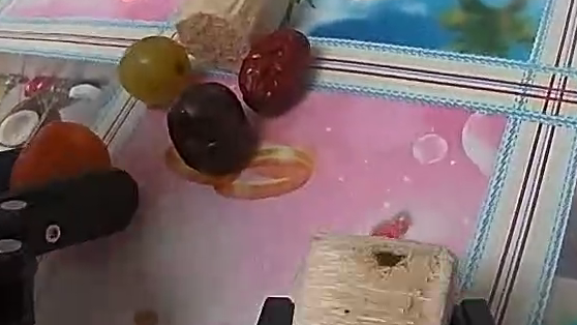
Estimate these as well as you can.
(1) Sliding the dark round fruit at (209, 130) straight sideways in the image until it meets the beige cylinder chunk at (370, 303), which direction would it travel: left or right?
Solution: right
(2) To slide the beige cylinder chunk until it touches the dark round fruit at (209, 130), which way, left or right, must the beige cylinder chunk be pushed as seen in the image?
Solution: left
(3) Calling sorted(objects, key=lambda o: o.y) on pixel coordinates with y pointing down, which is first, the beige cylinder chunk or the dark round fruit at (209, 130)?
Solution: the dark round fruit
